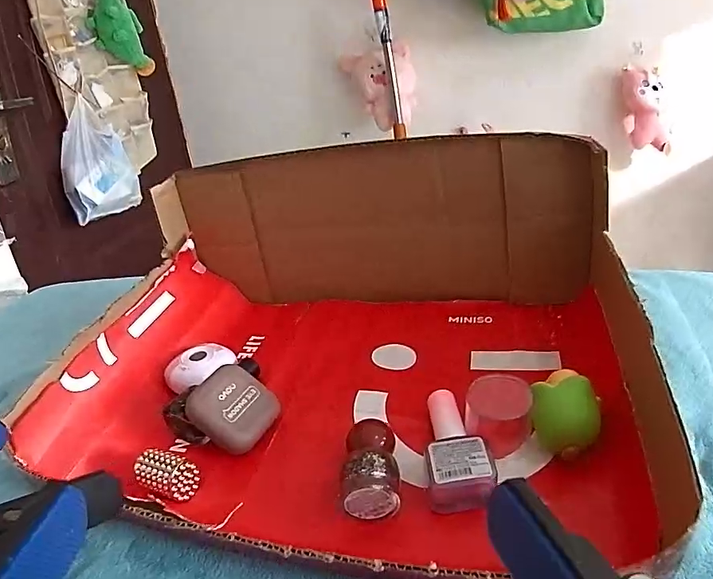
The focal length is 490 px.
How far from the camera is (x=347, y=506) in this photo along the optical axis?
0.220 meters

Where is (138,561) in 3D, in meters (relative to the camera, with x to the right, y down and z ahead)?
(-0.114, 0.144, 0.212)

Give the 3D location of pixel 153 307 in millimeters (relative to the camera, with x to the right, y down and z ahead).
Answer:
(-170, 13, 385)

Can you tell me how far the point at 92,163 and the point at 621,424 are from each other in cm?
112.4

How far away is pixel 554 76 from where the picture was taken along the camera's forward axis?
120.4 cm

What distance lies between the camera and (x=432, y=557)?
203 mm

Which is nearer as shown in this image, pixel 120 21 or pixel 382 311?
pixel 382 311

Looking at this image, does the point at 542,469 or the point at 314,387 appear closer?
the point at 542,469

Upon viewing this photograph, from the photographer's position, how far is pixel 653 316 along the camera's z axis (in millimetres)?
362

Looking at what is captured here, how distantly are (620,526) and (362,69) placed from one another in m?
1.282

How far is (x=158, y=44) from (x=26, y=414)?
1.468m

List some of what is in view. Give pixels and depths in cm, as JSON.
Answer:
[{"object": "dark door", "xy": [20, 108], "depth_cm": 84.2}]

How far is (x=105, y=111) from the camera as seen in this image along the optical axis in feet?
3.524

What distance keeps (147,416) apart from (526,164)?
32.9 centimetres

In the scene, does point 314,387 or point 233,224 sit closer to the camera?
point 314,387

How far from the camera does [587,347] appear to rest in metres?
0.314

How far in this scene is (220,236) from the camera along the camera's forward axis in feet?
1.424

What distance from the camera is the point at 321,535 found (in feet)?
0.725
